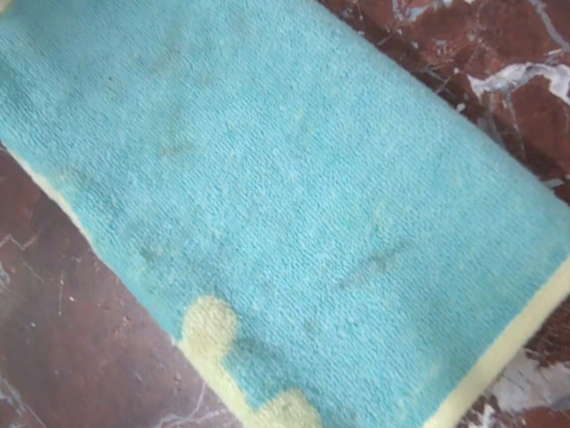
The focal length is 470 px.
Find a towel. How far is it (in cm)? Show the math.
Location: (261, 201)
Edges: (136, 298), (356, 32)
Span in the image = √((356 − 136)² + (298 − 32)²) = 345 px
True span ≈ 12.4 cm
Depth = focal length × true span ÷ span in the image = 470 × 12.4 ÷ 345 = 16.9 cm
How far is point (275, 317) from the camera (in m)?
0.169
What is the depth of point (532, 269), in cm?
14.1
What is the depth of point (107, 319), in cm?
20.7
